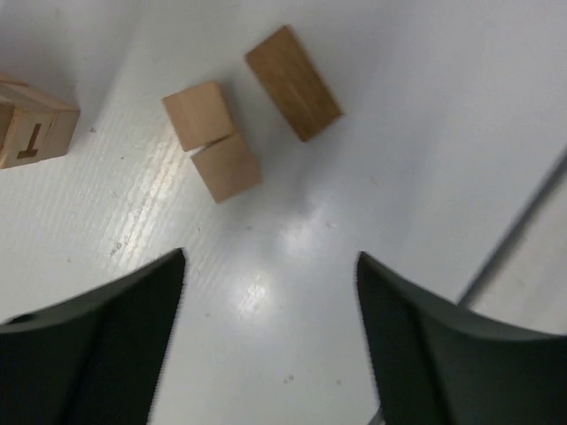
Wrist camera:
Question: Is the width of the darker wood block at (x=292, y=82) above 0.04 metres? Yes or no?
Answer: no

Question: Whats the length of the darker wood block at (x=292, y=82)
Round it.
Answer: Maybe 0.06 metres.

